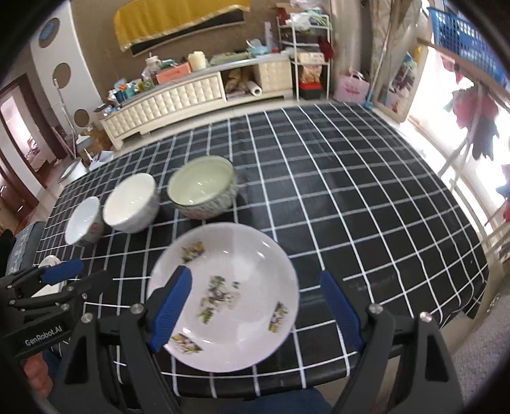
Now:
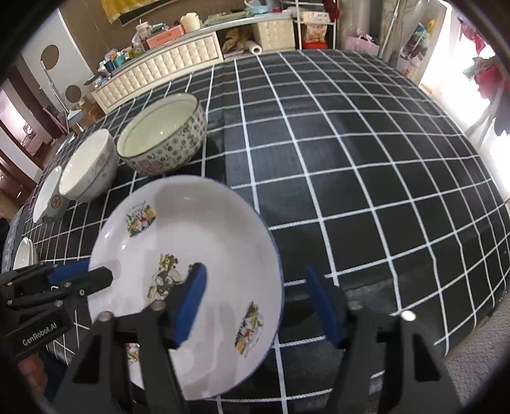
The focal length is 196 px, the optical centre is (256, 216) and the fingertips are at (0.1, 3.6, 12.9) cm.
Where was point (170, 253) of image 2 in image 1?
[218, 274]
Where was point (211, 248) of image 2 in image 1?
[250, 271]
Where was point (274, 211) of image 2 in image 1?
[288, 246]
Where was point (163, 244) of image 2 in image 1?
[211, 269]
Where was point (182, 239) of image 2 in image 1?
[226, 265]
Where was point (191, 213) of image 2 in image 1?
[233, 248]
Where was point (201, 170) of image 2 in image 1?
[234, 217]
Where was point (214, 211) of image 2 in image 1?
[251, 247]
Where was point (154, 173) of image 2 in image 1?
[200, 218]
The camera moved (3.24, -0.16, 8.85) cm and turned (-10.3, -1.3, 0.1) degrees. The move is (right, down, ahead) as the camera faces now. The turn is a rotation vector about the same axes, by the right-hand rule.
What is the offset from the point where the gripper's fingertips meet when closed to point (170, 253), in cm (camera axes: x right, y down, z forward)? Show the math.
Match in image 1: (218, 274)
Lens distortion: too large to triangulate
Depth by eye: about 15.5 cm
Right of the camera: about -7.4 cm
Down from the camera: about 3.2 cm
Offset = (right, down, depth) - fingertips = (-7.4, 3.2, 15.5) - (0.1, 3.6, 12.9) = (-7.5, -0.4, 2.6) cm
Between the fingers? no
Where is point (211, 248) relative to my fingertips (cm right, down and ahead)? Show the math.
Match in image 1: (250, 271)
Lens distortion: small
With the camera's turn undone = (250, 271) rotated by (10.3, 1.3, -0.1) degrees = (255, 234)
Parallax in x = 255 - 211 = 44 px
Pixels from centre = 255 - 256 = -1 px
Depth = (focal length * move right - pixels from centre * move ahead) / parallax = (196 * 3.24 - (-1) * 8.85) / 44 = (635.04 - (-8.85)) / 44 = 643.89 / 44 = 14.6 cm
Right of the camera = (x - centre x) * depth / focal length = (211 - 256) * 14.6 / 196 = -3.4 cm
Down from the camera = (y - centre y) * depth / focal length = (248 - 216) * 14.6 / 196 = 2.4 cm
Offset = (right, down, depth) - fingertips = (-3.4, 2.4, 14.6) - (0.1, 3.6, 12.9) = (-3.5, -1.2, 1.7) cm
Between the fingers? no
